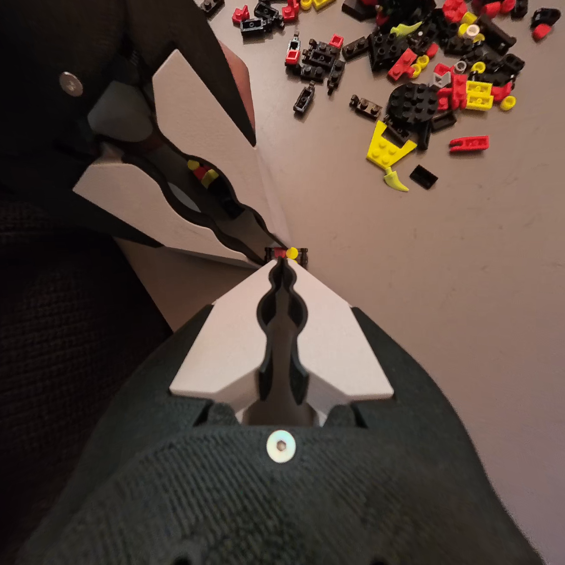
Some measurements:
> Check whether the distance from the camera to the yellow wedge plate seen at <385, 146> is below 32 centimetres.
Yes.
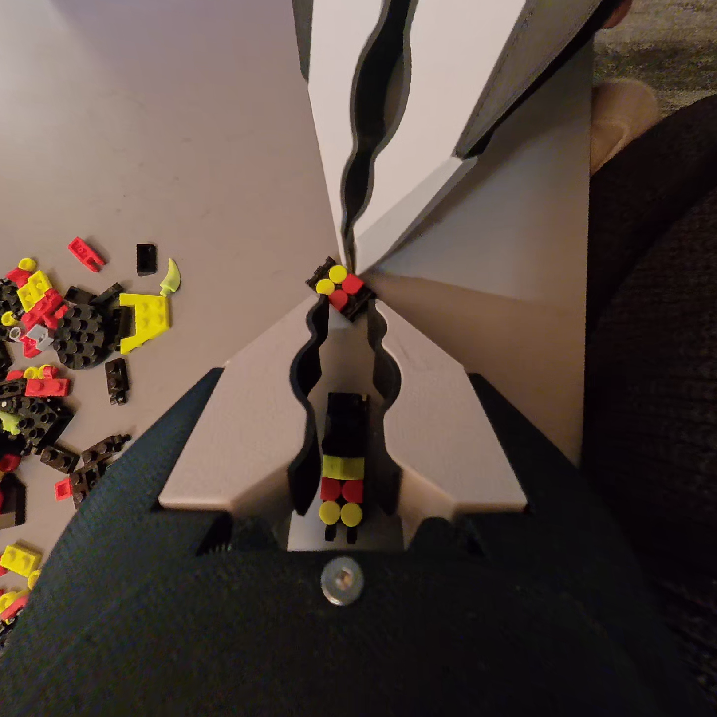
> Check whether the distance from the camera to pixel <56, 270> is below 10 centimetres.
No.
